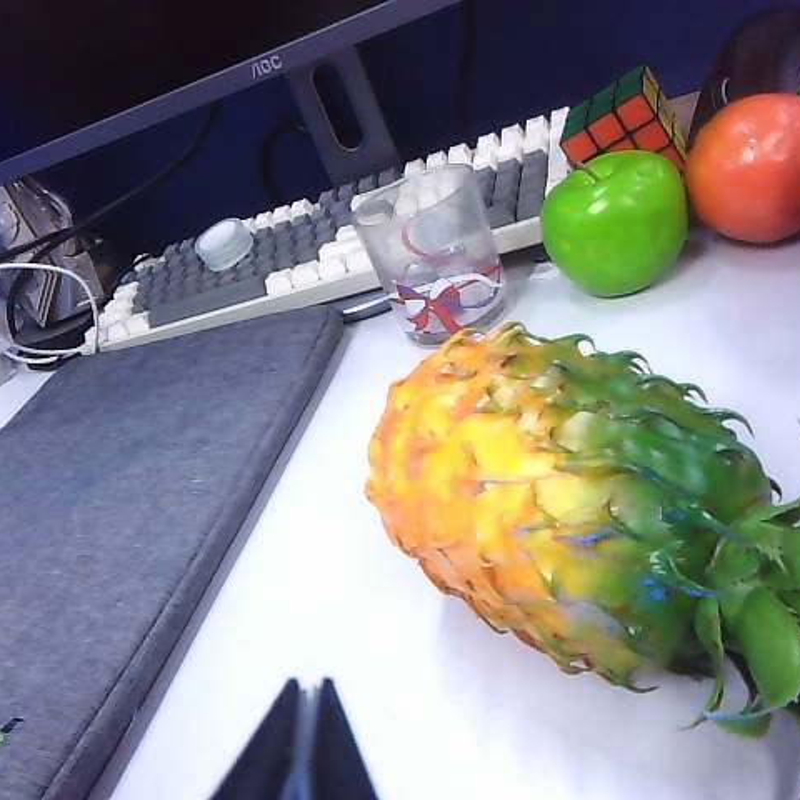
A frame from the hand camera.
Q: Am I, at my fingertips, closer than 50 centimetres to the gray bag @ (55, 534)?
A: yes
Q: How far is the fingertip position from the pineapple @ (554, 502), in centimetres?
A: approximately 12.3 centimetres
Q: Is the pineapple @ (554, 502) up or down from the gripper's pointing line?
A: down
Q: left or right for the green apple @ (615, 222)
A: right
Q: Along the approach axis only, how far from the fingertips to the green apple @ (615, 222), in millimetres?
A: approximately 335 millimetres
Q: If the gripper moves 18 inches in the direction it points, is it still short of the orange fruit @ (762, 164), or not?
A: no
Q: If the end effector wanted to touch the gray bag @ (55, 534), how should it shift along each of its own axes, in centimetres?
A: 17.7 centimetres to the left, 20.5 centimetres down, 25.6 centimetres forward
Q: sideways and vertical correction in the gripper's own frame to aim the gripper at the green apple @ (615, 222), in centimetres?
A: 12.8 centimetres to the right, 5.0 centimetres down
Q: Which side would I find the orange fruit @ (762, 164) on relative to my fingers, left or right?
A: right
